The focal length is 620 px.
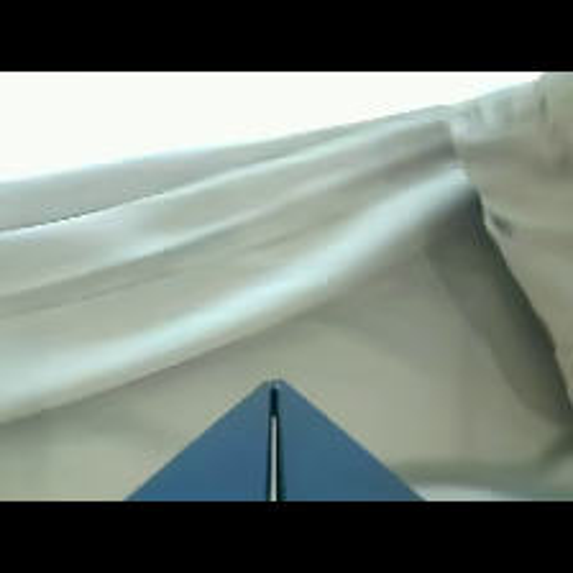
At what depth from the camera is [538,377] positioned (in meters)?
0.33

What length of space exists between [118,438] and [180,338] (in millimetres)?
56

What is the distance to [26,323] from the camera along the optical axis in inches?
11.90

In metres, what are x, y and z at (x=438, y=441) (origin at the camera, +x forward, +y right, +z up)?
(0.318, 0.089, -0.075)

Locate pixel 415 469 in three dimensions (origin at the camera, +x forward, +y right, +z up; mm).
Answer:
(313, 76, -88)

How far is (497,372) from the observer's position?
1.083 ft

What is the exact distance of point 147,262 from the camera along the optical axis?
31.4 centimetres

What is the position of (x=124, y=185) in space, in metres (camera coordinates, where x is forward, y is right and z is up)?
(0.319, -0.074, 0.057)

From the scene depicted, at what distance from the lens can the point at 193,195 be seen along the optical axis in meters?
0.32

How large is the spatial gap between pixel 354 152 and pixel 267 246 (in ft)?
0.24

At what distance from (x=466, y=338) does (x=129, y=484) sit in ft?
0.62

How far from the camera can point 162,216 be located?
0.32 meters

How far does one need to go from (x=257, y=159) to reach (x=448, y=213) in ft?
0.36

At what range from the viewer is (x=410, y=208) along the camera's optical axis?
33.9 cm

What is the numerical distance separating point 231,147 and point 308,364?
12.3 cm

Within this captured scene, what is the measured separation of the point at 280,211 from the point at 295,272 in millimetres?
34

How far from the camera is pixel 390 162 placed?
344mm

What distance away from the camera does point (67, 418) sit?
0.30m
